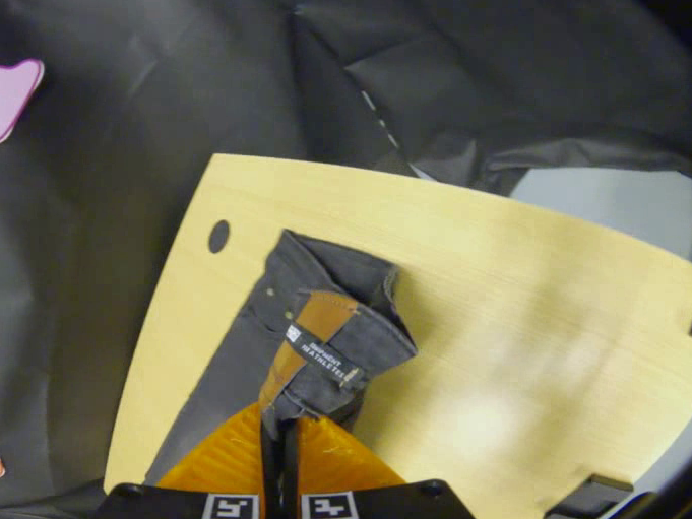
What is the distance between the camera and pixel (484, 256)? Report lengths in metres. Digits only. 0.240
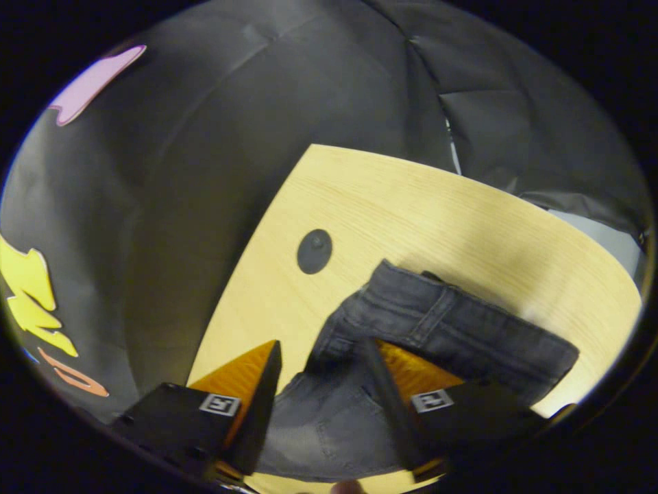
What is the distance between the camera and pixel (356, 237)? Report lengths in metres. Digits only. 0.219
